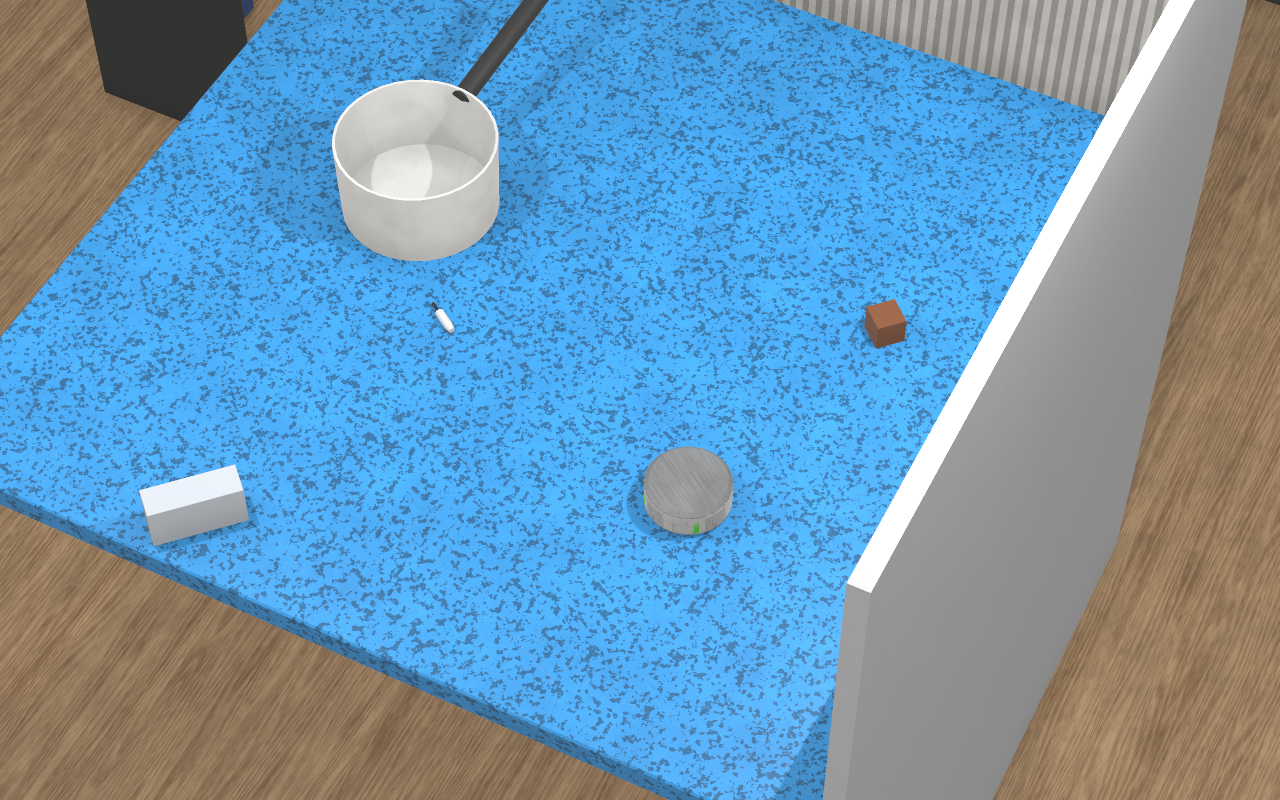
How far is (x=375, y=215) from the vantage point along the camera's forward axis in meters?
2.798

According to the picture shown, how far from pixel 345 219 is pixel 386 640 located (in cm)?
52.2

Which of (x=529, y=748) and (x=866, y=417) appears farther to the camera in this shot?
(x=529, y=748)

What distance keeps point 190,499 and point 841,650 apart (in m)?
0.735

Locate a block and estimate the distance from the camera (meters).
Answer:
(194,505), 2.592 meters

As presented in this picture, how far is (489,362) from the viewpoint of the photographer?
2.759m

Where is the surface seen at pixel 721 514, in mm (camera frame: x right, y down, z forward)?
(77, 109, 2621)

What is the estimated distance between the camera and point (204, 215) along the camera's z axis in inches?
113.37

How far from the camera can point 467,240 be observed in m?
2.843

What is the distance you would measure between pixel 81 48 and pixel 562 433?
65.80 inches

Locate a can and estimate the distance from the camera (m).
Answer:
(688, 490), 2.618 m

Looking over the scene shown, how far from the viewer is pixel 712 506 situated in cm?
260.7

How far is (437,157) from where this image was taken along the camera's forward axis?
292.6 cm

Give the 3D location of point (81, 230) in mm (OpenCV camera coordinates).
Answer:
(-782, -237, 3867)

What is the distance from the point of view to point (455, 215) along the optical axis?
280.1 centimetres

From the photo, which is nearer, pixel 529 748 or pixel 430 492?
pixel 430 492

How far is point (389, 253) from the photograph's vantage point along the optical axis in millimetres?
2839

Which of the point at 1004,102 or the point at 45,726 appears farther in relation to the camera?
the point at 45,726

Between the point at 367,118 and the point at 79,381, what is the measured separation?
1.348 feet
